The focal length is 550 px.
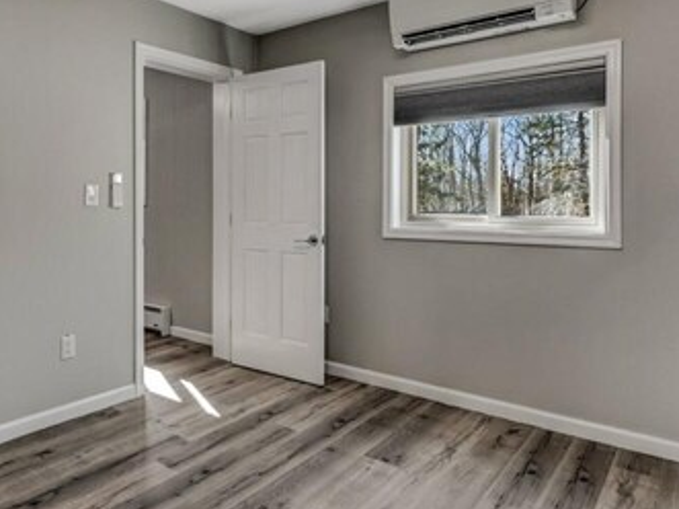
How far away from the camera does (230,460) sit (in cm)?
258

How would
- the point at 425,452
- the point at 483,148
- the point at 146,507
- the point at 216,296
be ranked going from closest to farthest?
1. the point at 146,507
2. the point at 425,452
3. the point at 483,148
4. the point at 216,296

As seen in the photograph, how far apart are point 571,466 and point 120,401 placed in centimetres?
237

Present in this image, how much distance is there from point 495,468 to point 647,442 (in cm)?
77

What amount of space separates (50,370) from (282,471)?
4.41 ft

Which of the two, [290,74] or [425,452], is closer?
[425,452]

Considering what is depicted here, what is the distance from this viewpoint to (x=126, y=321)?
10.5 feet

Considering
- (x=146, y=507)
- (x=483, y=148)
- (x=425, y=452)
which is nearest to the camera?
(x=146, y=507)

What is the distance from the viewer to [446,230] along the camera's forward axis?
326cm

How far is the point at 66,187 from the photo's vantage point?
2.80m

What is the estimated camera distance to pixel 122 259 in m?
3.13

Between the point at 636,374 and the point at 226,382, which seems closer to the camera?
the point at 636,374

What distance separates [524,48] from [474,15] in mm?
328

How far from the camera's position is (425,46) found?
3.15 m

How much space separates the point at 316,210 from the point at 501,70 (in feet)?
4.42

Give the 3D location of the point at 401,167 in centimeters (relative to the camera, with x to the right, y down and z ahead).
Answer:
(38, -57, 350)

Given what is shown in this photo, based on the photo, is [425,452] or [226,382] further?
[226,382]

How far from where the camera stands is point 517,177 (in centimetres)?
316

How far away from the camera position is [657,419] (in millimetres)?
2780

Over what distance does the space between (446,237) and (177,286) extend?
2.39 meters

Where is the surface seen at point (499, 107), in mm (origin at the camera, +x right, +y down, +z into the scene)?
(866, -821, 3031)

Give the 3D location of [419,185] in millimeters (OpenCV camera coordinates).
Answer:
(494, -456, 3526)

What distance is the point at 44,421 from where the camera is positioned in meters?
2.81
